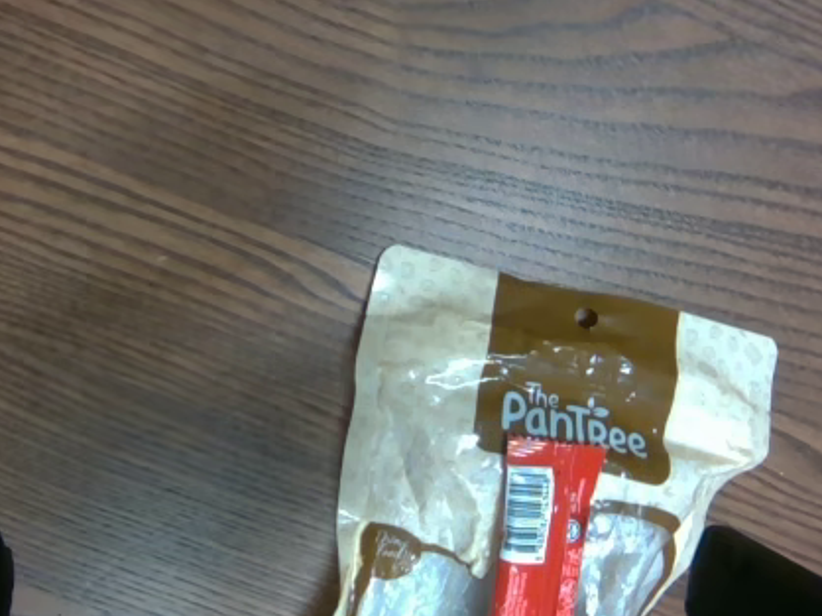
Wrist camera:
### What distance along the pointing axis separates the jaws from the red packet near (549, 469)?
approx. 101 mm

### Is the red packet left or right of the robot hand?
right

